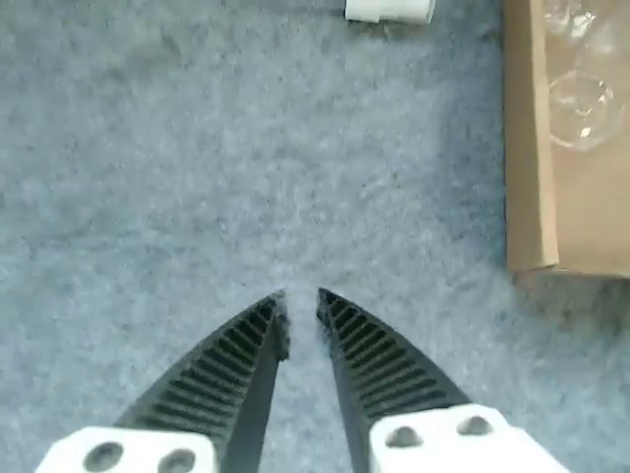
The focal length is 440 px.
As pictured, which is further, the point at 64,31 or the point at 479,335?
the point at 64,31

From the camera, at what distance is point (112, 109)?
0.769 feet

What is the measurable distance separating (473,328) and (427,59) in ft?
0.429

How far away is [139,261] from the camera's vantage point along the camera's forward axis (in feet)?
0.718

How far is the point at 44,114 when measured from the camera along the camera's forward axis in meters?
0.238

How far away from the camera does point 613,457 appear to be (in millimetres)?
183

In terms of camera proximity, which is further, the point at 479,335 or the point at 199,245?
the point at 199,245

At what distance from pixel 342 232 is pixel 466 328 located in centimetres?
7.0

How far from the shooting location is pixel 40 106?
0.239m

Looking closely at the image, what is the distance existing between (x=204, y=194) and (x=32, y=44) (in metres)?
0.135

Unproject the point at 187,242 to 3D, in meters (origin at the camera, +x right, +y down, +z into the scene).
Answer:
(-0.062, 0.004, 0.218)

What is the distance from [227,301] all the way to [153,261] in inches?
1.68

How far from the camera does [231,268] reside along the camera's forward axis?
213 mm

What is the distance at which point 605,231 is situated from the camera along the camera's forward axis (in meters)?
0.198

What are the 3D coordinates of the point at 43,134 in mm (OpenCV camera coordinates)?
(-143, -53, 236)

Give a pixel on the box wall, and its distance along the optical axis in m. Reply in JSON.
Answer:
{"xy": [528, 148], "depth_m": 0.174}

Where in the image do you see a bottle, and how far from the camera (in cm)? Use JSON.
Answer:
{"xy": [581, 98], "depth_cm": 20.8}

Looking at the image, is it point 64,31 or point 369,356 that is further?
point 64,31

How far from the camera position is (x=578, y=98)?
208 mm
